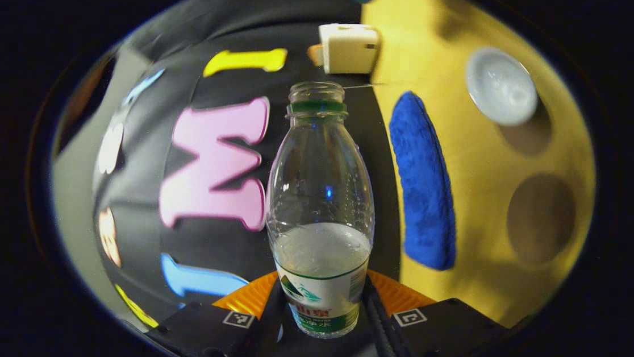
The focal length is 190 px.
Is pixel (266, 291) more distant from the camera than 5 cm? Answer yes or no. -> yes
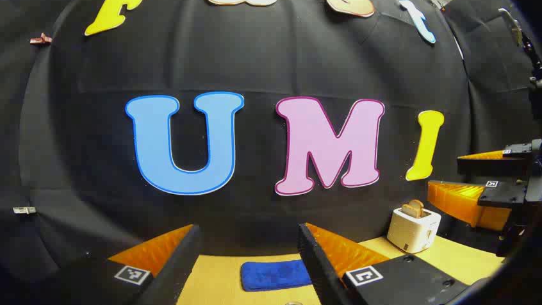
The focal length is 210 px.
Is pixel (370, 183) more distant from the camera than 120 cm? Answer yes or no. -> no
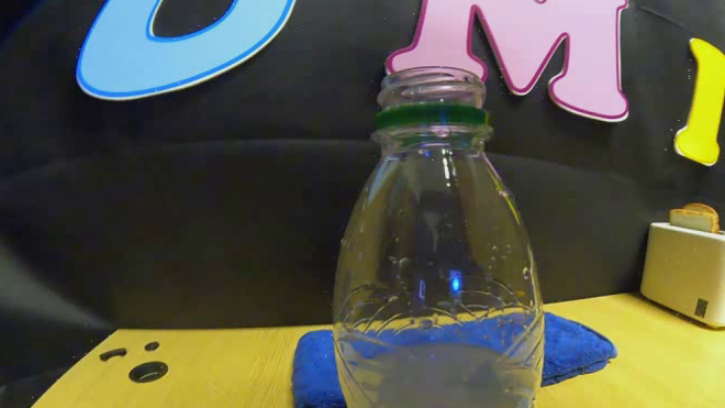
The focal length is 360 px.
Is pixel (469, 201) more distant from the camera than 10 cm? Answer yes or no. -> no
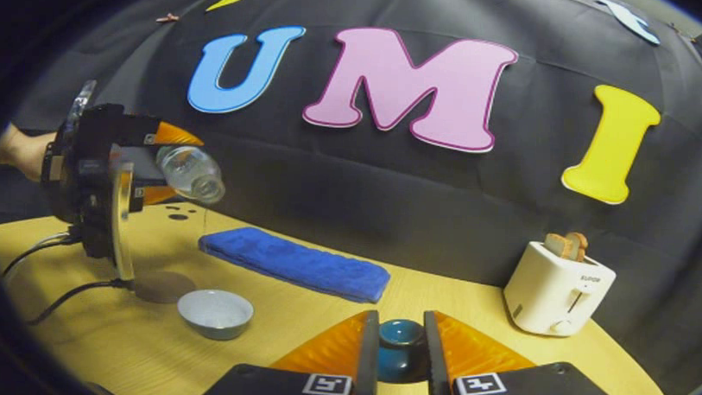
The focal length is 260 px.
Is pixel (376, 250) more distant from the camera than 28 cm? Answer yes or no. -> yes
